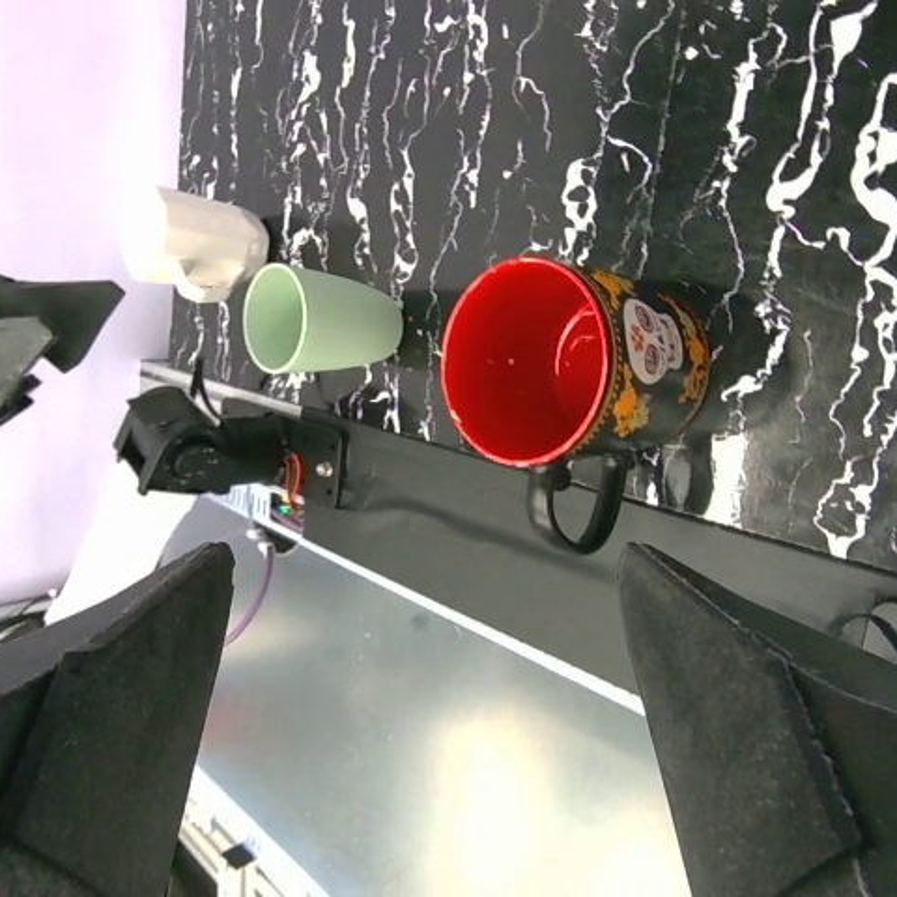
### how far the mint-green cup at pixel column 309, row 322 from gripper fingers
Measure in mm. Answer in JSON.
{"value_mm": 374}

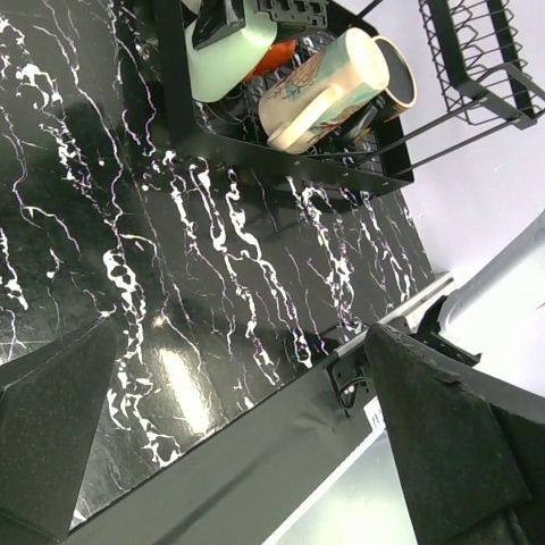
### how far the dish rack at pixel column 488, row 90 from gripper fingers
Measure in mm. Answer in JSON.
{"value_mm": 439}

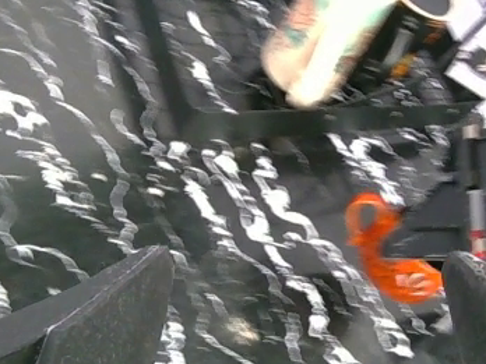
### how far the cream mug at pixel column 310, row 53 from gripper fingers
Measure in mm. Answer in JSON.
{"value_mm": 419}

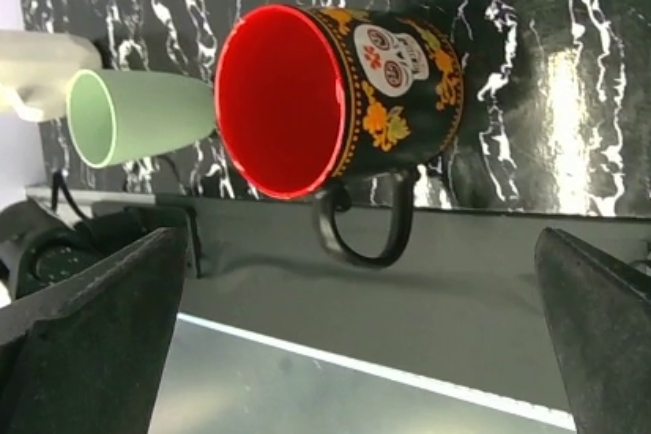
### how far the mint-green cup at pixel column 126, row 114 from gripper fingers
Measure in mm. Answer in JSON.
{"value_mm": 370}

